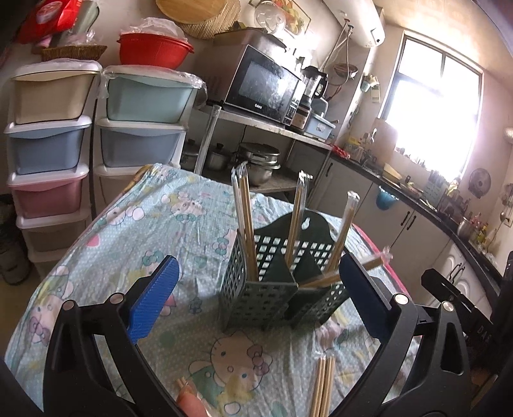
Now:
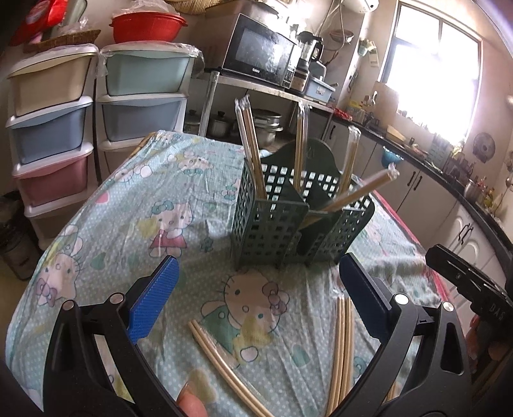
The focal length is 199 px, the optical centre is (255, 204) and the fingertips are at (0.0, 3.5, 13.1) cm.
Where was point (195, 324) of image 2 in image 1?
[183, 380]
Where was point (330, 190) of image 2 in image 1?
[321, 256]
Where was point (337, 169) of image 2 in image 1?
[331, 238]
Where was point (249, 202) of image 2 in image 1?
[240, 276]
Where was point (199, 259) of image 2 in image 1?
[188, 321]
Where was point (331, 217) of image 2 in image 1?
[319, 291]
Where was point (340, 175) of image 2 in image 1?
[333, 242]
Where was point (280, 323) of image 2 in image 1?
[262, 382]
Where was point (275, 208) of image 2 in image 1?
[265, 287]
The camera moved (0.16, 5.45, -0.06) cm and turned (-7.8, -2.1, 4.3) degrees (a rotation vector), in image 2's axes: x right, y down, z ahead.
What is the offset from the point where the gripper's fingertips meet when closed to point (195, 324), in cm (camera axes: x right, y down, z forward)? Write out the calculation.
In image 1: (183, 380)
Lens distortion: too large to triangulate
Depth ≈ 16.6 cm
Right of the camera ≈ -6.0 cm
Down from the camera ≈ 11.9 cm
Offset = (right, down, depth) − fingertips = (-6.0, 11.9, 16.6) − (0.0, 3.5, 13.1) = (-6.0, 8.4, 3.5) cm
If I closed now, would that point be between the fingertips? no
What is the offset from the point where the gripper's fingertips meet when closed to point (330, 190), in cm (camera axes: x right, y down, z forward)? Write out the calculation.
In image 1: (321, 256)
Lens distortion: too large to triangulate
Depth ≈ 29.4 cm
Right of the camera ≈ 11.6 cm
Down from the camera ≈ -2.2 cm
Offset = (right, down, depth) − fingertips = (11.6, -2.2, 29.4) − (0.0, 3.5, 13.1) = (11.6, -5.7, 16.3) cm
If I closed now, would that point be between the fingertips? no
